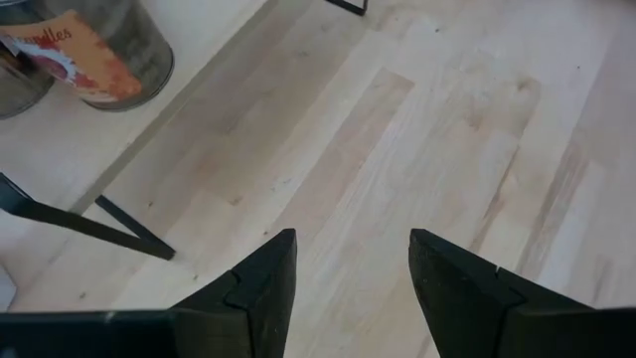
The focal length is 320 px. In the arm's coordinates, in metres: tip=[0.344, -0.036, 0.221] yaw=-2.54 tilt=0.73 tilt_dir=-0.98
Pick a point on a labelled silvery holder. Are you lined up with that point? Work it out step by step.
Labelled silvery holder: at (94, 55)
Where the gripper would land if lowered vertically: (328, 287)
Offset right in the picture ~ -0.143 m
Offset up in the picture ~ 0.117 m
Picture right, in the arm's axes = (cos(yaw), sin(yaw)) = (cos(-2.54), sin(-2.54)) = (-0.824, -0.566)
Picture up, in the arm's axes = (-sin(yaw), cos(yaw)) = (0.566, -0.824)
Move = offset right * picture right + offset up * picture up = -0.143 * (-0.824, -0.566) + 0.117 * (0.566, -0.824) = (0.184, -0.015) m
New position = tip + move = (0.344, -0.036) + (0.184, -0.015) = (0.528, -0.051) m
Length of the move = sqrt(0.184**2 + (-0.015)**2) = 0.185 m
Lined up (within 0.02 m)? 0.185 >= 0.02, so no
